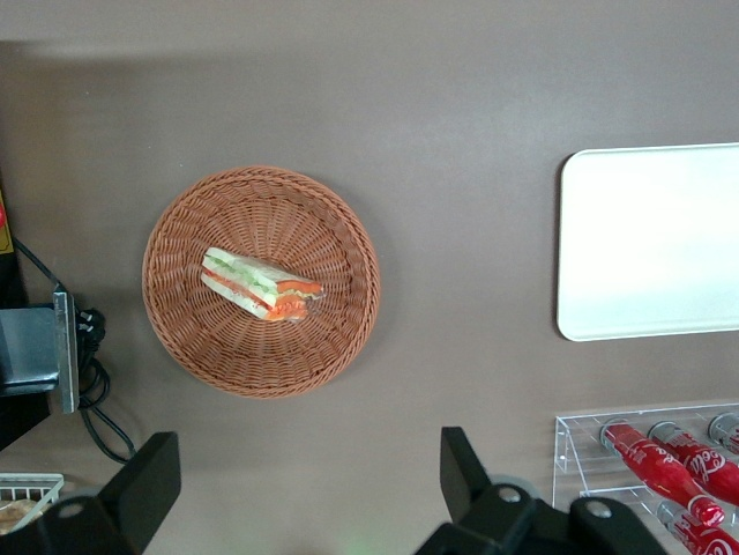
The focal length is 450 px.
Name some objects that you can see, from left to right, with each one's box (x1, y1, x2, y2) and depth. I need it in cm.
- white plastic basket: [0, 473, 65, 531]; 63.4 cm
- round wicker basket: [143, 166, 380, 398]; 58.7 cm
- wrapped sandwich: [201, 247, 323, 320]; 50.5 cm
- clear plastic bin: [552, 404, 739, 555]; 68.4 cm
- white tray: [558, 143, 739, 341]; 62.5 cm
- red bottle: [600, 421, 724, 526]; 56.1 cm
- red bottle: [648, 422, 739, 505]; 56.0 cm

